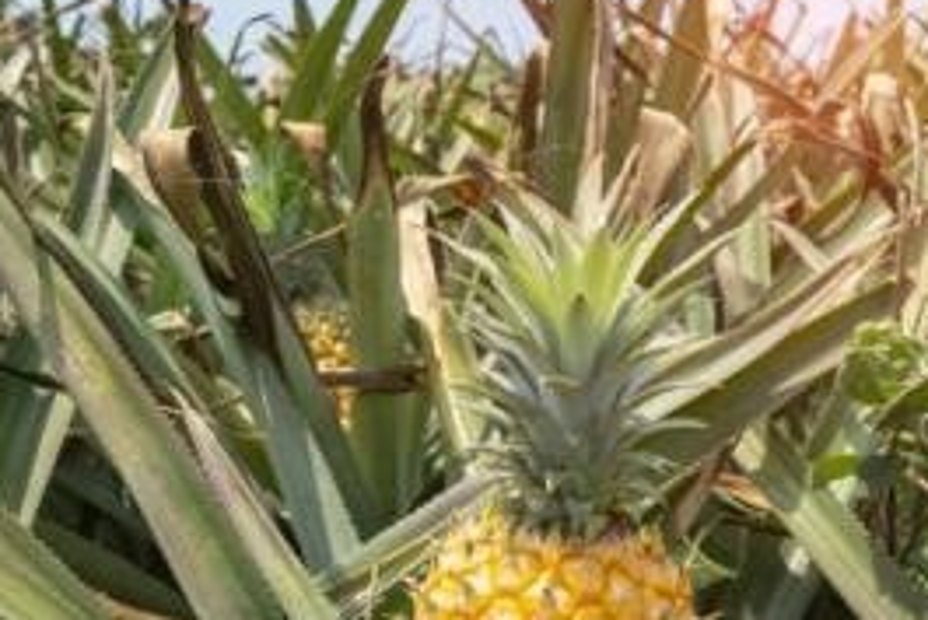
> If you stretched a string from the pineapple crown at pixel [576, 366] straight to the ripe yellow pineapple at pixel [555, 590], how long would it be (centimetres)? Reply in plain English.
Straight-line distance, the pineapple crown at pixel [576, 366] to the ripe yellow pineapple at pixel [555, 590]: 8.8 centimetres.
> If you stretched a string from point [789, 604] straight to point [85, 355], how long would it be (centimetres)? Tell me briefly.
Straight-line distance, point [789, 604] to point [85, 355]: 35.3 centimetres.
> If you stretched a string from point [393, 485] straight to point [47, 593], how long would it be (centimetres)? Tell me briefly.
Straight-line distance, point [393, 485] to point [47, 593]: 28.9 centimetres.
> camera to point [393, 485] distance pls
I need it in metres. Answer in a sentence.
Relative to the camera, point [393, 485] sits at a depth of 1.265 metres.
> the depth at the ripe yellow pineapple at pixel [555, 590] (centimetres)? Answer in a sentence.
The depth of the ripe yellow pineapple at pixel [555, 590] is 91.6 centimetres.
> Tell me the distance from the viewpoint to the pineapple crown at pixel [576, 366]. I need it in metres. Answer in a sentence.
In this image, the depth of the pineapple crown at pixel [576, 366] is roughly 0.930 metres.
